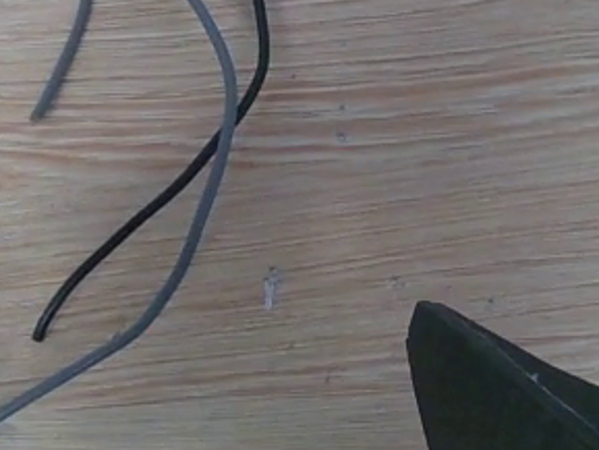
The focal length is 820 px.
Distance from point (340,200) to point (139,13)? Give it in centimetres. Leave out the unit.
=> 7.1
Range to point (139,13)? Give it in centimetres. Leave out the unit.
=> 20.5
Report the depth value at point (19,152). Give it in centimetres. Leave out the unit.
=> 19.7
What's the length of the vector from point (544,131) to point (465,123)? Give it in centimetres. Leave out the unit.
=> 1.8
